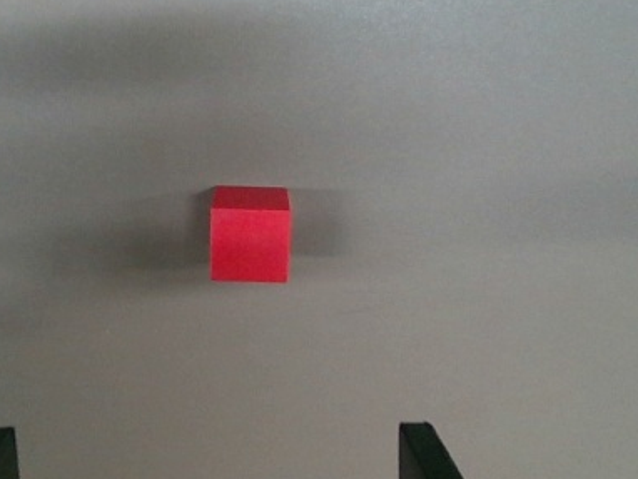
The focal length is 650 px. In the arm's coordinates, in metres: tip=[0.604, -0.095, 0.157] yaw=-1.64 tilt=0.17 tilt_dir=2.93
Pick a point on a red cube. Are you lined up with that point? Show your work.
Red cube: at (251, 216)
Where the gripper would land: (232, 252)
Offset right in the image ≈ 0.009 m
Offset up in the image ≈ 0.017 m
Image right, in the arm's axes = (cos(yaw), sin(yaw)) = (cos(-1.64), sin(-1.64)) = (-0.069, -0.998)
Image up, in the arm's axes = (-sin(yaw), cos(yaw)) = (0.998, -0.069)
Move = offset right * image right + offset up * image up = 0.009 * (-0.069, -0.998) + 0.017 * (0.998, -0.069) = (0.016, -0.010) m
Goal = tip + move = (0.604, -0.095) + (0.016, -0.010) = (0.620, -0.105) m
Distance to move = sqrt(0.016^2 + (-0.010)^2) = 0.019 m
Lined up (within 0.02 m)? 0.019 < 0.02, so yes
